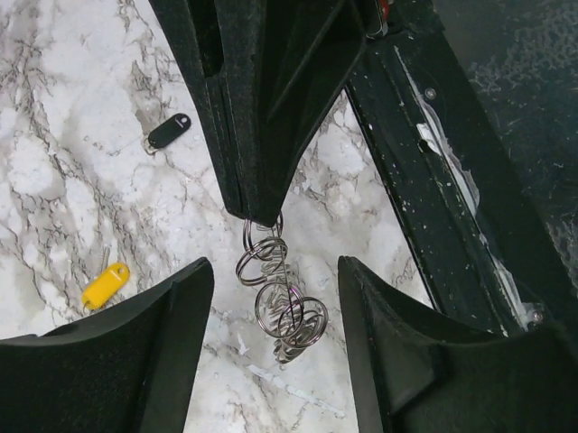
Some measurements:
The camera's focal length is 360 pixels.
To drag the black key at (x=170, y=132) toward the middle of the image, which side of it do you hold, right or left?
right
After a pan to centre the yellow key at (x=106, y=284) that goes twice as far as needed, on which side of centre does the yellow key at (x=106, y=284) end up, right or left?
right
Ranking the objects by how close they appear to the image's bottom edge, closest first, does the black key at (x=170, y=132) rank above the yellow key at (x=106, y=284)?
no
